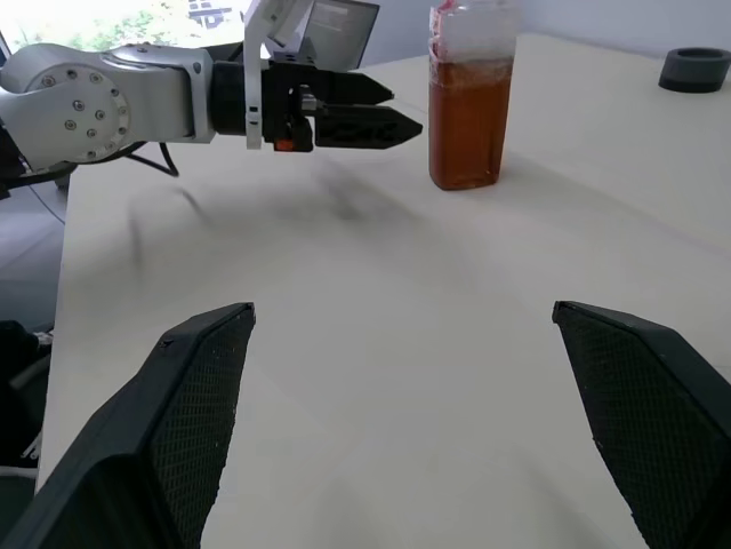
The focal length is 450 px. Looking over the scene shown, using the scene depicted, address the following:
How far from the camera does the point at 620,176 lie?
1.166ft

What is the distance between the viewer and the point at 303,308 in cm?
26.5

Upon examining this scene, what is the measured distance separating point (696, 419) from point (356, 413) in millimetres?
155

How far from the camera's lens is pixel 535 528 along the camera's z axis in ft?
0.508

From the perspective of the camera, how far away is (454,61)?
296 mm

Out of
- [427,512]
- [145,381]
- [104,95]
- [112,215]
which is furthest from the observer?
[112,215]

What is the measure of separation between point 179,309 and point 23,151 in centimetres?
12.5

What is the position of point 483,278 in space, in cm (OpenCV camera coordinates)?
(7.4, 0.3, 27.0)

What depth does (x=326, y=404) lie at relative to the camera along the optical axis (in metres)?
0.208

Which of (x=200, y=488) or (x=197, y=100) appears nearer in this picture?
(x=200, y=488)

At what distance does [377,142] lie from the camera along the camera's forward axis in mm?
330

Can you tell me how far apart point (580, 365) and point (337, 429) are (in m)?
0.127

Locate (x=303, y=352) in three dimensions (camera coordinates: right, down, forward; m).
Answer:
(-0.030, 0.041, 0.236)

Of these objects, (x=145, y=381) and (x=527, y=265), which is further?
(x=527, y=265)

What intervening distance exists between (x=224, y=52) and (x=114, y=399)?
305 mm

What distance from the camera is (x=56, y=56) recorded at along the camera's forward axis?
253mm

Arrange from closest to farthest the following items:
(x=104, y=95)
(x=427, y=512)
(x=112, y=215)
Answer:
(x=427, y=512), (x=104, y=95), (x=112, y=215)

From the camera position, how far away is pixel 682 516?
6.4 centimetres

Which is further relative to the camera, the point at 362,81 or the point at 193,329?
the point at 362,81

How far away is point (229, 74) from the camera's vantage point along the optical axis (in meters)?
0.292

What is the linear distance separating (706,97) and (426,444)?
1.692ft

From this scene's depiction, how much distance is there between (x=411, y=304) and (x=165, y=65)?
8.46 inches

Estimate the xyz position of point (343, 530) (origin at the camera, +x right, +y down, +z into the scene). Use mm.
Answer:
(-6, 93, 163)
